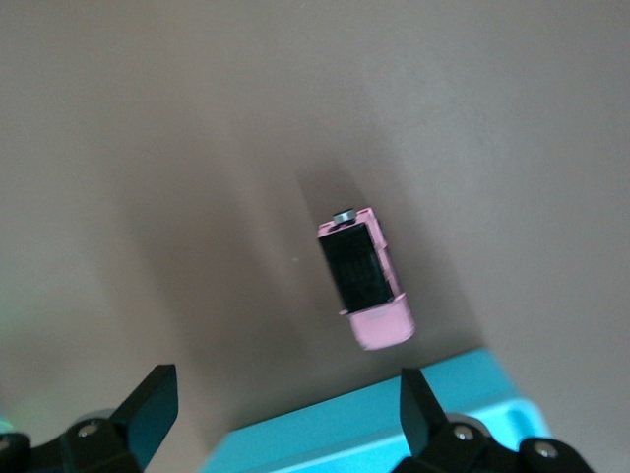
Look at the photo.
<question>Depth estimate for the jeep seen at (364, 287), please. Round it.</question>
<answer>32 centimeters</answer>
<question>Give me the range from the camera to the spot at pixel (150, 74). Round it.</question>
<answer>36 centimeters</answer>
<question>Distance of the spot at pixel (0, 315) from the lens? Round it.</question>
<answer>46 centimeters</answer>
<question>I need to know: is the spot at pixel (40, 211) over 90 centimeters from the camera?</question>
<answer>no</answer>
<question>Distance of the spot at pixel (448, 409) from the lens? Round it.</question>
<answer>27 centimeters</answer>
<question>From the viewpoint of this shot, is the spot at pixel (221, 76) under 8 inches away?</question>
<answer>no</answer>
